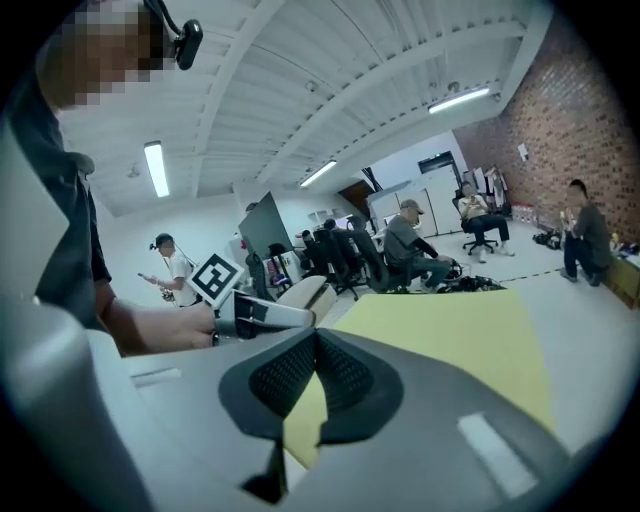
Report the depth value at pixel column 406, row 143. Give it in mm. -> 2785 millimetres.
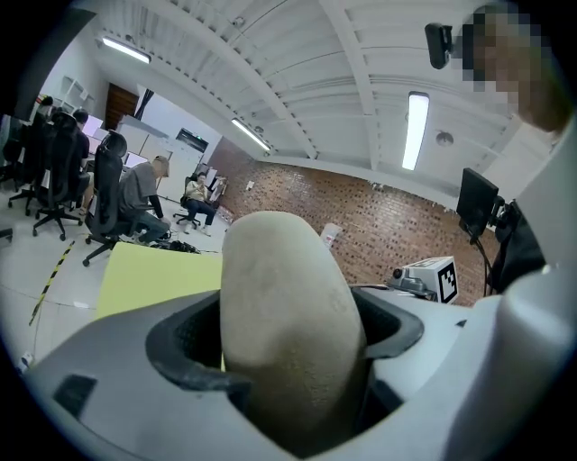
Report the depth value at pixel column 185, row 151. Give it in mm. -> 3323 millimetres.
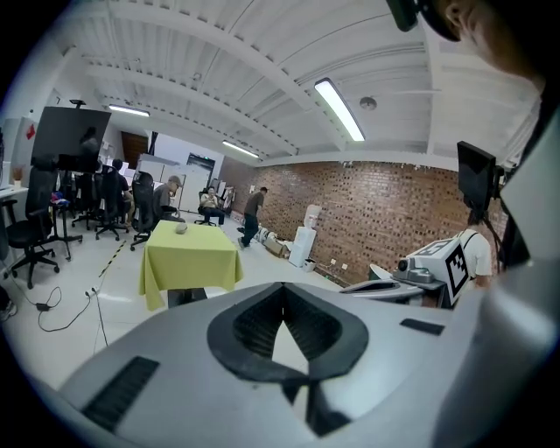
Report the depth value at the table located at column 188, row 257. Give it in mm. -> 740 millimetres.
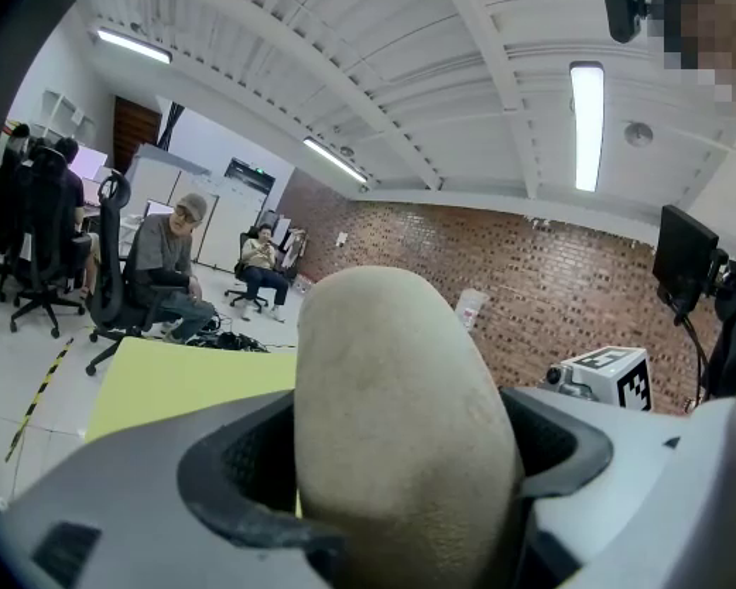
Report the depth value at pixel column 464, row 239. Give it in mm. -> 2583 millimetres.
